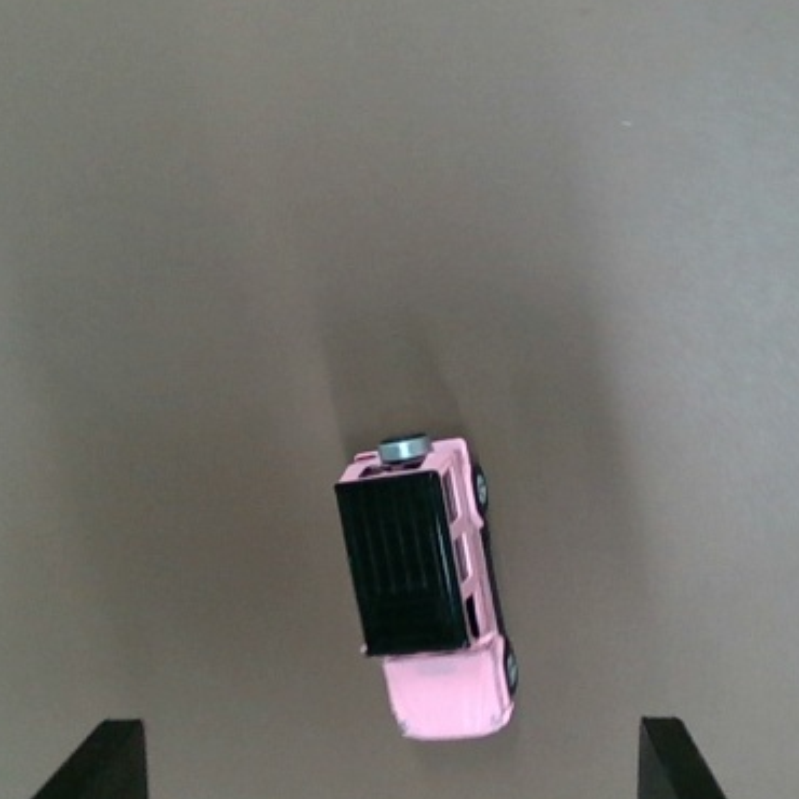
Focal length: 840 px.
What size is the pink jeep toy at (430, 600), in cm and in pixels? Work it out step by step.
Physical span ~ 12.5 cm
Edge pixels: (402, 437), (454, 736)
Apparent span = sqrt((454 - 402)**2 + (736 - 437)**2) = 303 px
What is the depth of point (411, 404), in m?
0.366
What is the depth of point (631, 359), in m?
0.343
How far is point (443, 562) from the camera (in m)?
0.314
